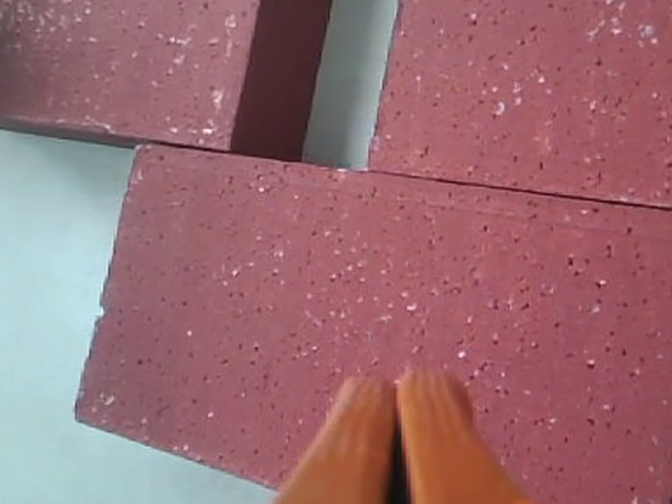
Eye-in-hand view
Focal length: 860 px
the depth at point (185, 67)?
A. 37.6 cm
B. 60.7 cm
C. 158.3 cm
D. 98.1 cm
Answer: A. 37.6 cm
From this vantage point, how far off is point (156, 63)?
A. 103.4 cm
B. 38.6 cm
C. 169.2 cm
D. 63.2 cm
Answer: B. 38.6 cm
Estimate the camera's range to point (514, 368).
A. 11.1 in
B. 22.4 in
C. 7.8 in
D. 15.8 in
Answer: A. 11.1 in
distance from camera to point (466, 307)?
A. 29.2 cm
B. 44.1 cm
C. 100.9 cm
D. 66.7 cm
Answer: A. 29.2 cm
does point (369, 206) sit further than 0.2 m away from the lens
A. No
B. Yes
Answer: B. Yes
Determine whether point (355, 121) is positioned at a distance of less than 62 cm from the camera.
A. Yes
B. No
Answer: A. Yes
